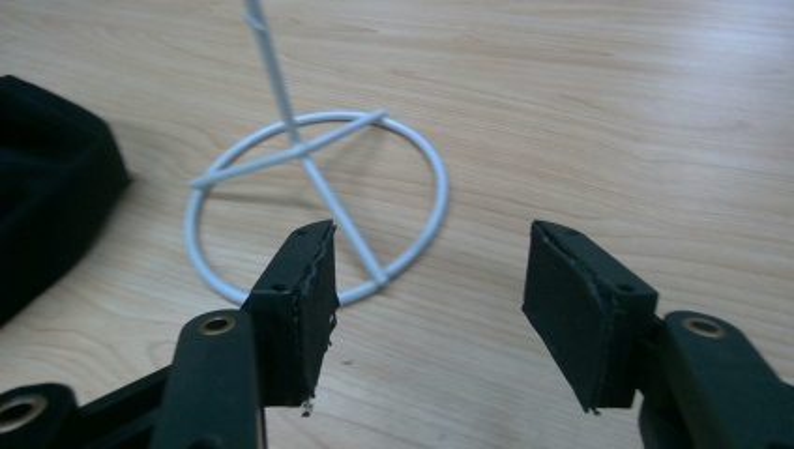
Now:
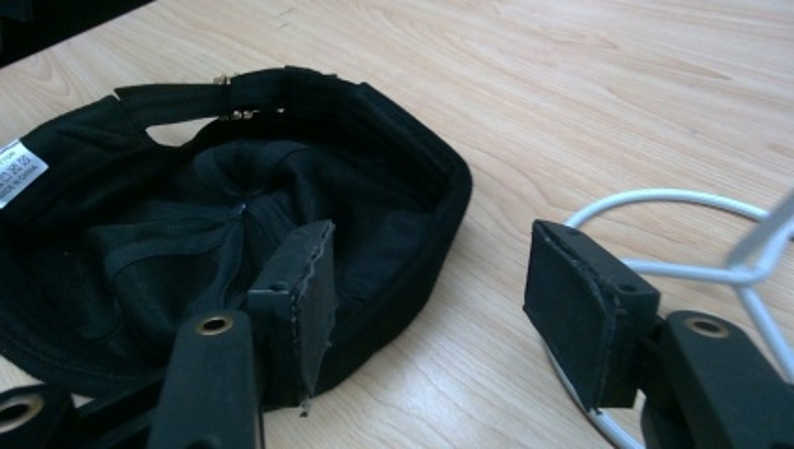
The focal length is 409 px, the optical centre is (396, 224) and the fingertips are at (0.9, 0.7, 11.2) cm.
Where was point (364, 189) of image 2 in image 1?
[36, 168]
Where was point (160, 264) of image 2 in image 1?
out of view
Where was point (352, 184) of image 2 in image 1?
[20, 165]
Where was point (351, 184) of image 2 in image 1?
[18, 165]
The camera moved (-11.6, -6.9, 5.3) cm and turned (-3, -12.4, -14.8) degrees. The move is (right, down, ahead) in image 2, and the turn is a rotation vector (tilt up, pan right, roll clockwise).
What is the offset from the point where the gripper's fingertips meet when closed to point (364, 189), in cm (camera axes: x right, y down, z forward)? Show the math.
Match in image 1: (36, 168)
Lens distortion: small
With the camera's turn undone = (36, 168) rotated by (3, 12.4, 14.8) degrees = (190, 87)
Parallax in x = 190 − 364 = -174 px
Pixels from centre = 190 − 396 = -206 px
Depth = (focal length × move right − pixels from centre × move ahead) / parallax = (409 × (-11.6) − (-206) × 5.3) / (-174) = (-4744.4 − (-1091.8)) / (-174) = -3652.6 / (-174) = 21.0 cm
Right of the camera = (x − centre x) × depth / focal length = (364 − 396) × 21.0 / 409 = -1.6 cm
Down from the camera = (y − centre y) × depth / focal length = (189 − 224) × 21.0 / 409 = -1.8 cm
From the fingertips = (right, down, depth) − fingertips = (-1.6, -1.8, 21.0) − (0.9, 0.7, 11.2) = (-2.5, -2.5, 9.8) cm
Between the fingers? no
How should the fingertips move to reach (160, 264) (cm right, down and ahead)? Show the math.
Match in image 1: out of view, so can't triangulate
Depth by eye ≈ 18.7 cm
Right of the camera = (x − centre x) × depth / focal length = (160 − 396) × 18.7 / 409 = -10.8 cm
Down from the camera = (y − centre y) × depth / focal length = (264 − 224) × 18.7 / 409 = 1.8 cm
From the fingertips = (right, down, depth) − fingertips = (-10.8, 1.8, 18.7) − (0.9, 0.7, 11.2) = (-11.7, 1.1, 7.5) cm
Between the fingers? no
